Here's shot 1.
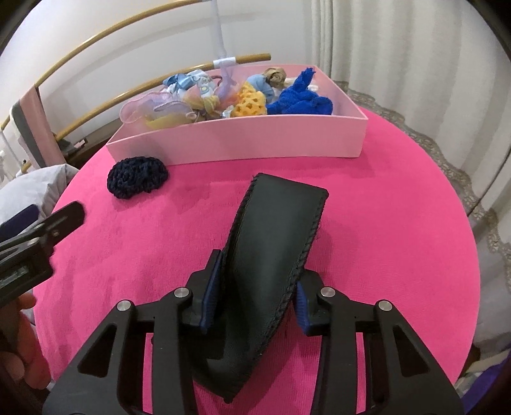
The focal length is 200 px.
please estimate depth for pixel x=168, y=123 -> ~166 mm.
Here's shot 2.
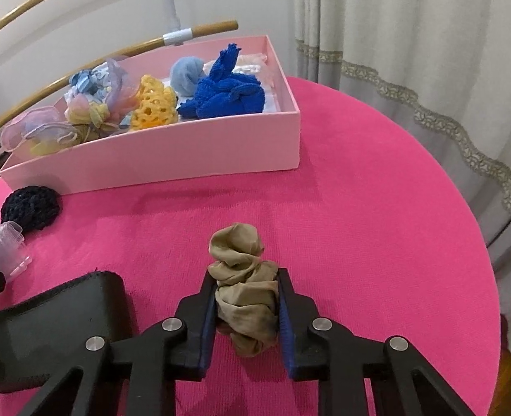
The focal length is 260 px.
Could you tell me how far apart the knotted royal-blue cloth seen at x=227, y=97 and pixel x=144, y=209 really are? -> ~110 mm.
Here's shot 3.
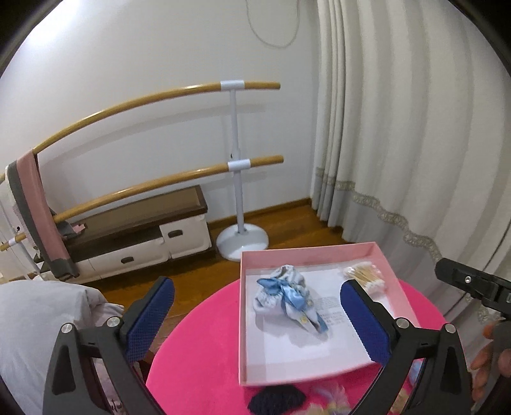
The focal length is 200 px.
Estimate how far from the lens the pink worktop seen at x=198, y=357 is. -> ~295 mm.
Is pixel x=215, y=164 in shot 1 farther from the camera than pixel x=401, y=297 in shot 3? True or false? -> False.
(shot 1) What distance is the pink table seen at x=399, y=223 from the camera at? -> ~134 mm.
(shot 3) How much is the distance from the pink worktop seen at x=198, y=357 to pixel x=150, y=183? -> ~976 mm.
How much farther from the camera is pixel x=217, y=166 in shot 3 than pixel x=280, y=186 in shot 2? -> 950 mm.
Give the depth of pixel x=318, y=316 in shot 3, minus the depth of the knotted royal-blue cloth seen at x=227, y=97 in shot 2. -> 161 mm.
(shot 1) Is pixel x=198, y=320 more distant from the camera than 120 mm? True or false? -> False.
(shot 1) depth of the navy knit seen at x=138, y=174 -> ~172 mm.
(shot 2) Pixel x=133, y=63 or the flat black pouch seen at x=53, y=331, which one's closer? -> The flat black pouch seen at x=53, y=331.
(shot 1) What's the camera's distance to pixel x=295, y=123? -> ~163 mm.
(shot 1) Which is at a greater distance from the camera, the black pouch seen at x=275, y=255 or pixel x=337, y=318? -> The black pouch seen at x=275, y=255.
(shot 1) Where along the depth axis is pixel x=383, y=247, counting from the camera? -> ~124 mm.
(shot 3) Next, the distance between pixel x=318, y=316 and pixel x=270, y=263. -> ~173 mm.
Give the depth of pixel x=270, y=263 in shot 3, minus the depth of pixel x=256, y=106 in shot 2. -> 276 mm.
